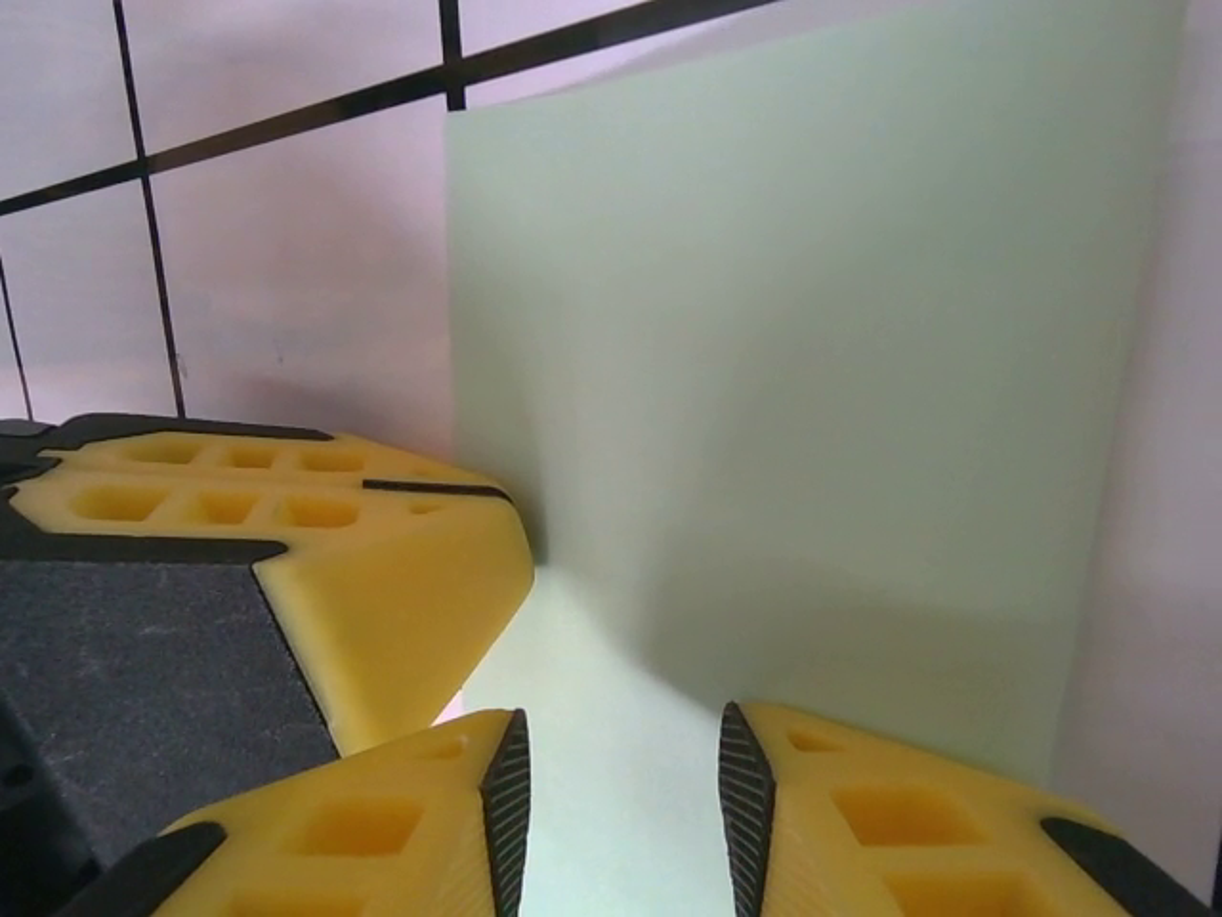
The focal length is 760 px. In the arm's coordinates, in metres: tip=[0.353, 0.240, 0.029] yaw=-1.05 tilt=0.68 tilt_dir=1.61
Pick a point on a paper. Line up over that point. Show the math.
Paper: pixel (795, 295)
Going straight down, the gripper lands at: (697, 691)
Error right in the image: about 0.015 m
Error up in the image: about 0.054 m
Image right, in the arm's axes = (cos(yaw), sin(yaw)) = (cos(-1.05), sin(-1.05)) = (0.498, -0.867)
Image up, in the arm's axes = (-sin(yaw), cos(yaw)) = (0.867, 0.498)
Move = error right * image right + error up * image up = 0.015 * (0.498, -0.867) + 0.054 * (0.867, 0.498) = (0.054, 0.014) m
Target = tip + move = (0.353, 0.240) + (0.054, 0.014) = (0.407, 0.254) m
Length of the move = sqrt(0.054^2 + 0.014^2) = 0.056 m
Lined up to begin with (within 0.02 m)? 0.056 >= 0.02, so no
